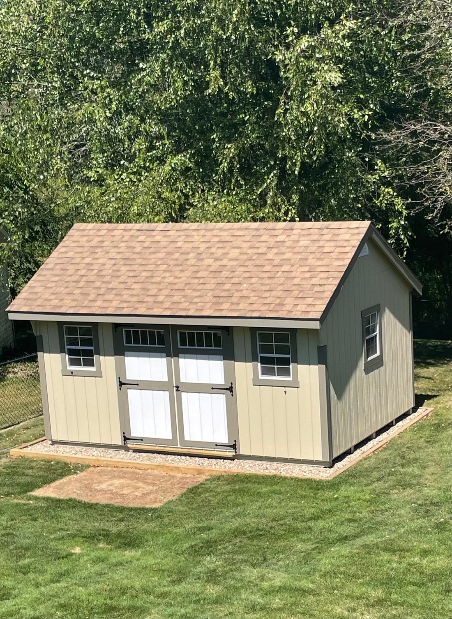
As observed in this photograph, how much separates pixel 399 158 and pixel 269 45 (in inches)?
170

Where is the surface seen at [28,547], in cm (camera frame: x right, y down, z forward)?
(-245, 294, 1035)

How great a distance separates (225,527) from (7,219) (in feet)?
39.2

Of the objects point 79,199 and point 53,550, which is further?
point 79,199

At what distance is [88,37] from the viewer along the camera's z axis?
21.2 metres

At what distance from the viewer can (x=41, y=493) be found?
12.6 m

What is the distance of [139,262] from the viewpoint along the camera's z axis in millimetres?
14789

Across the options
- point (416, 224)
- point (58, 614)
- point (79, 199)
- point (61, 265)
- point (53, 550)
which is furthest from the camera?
point (416, 224)

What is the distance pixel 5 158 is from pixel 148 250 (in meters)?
7.83

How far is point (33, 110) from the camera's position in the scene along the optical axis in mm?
21219

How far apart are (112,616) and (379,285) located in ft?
26.8

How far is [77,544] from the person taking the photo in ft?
34.0

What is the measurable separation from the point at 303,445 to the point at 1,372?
451 inches

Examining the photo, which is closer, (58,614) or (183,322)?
(58,614)

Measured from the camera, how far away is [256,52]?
63.9 ft

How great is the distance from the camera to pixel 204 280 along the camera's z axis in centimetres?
1391

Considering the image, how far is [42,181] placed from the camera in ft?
68.4

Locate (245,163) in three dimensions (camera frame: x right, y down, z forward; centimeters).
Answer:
(49, -359, 2053)

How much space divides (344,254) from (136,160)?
7865mm

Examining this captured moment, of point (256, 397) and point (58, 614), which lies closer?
point (58, 614)

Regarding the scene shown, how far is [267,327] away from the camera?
512 inches

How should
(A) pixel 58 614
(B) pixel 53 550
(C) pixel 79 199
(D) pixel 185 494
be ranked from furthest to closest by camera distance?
(C) pixel 79 199 → (D) pixel 185 494 → (B) pixel 53 550 → (A) pixel 58 614

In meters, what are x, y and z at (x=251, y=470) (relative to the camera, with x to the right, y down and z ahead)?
(0.40, 2.52, 13.12)
